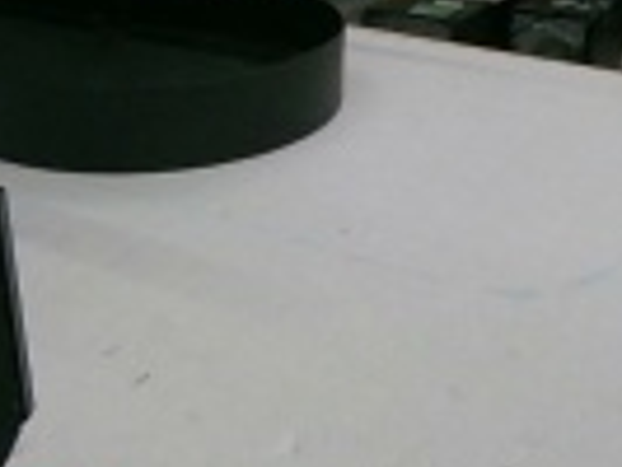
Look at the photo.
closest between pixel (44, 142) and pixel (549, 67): pixel (44, 142)
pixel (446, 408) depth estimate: 222 mm
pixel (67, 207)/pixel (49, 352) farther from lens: pixel (67, 207)
